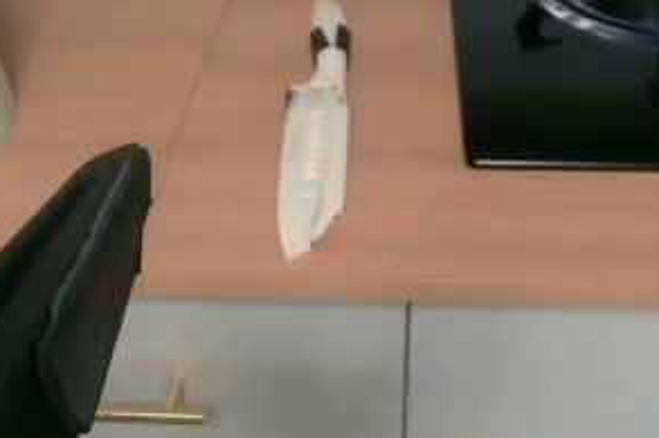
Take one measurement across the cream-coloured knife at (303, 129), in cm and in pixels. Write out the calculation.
Real size ≈ 4.4 cm
Edges: (281, 128), (346, 132)
Apparent size = sqrt((346 - 281)^2 + (132 - 128)^2) = 65 px
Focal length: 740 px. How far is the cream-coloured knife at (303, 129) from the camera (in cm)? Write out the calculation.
Depth = focal length * real size / apparent size = 740 * 4.4 / 65 = 50.1 cm
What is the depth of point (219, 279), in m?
0.412
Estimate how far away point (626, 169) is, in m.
0.466
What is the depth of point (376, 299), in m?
0.431
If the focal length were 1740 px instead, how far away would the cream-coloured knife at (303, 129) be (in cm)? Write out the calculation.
Depth = focal length * real size / apparent size = 1740 * 4.4 / 65 = 117.8 cm
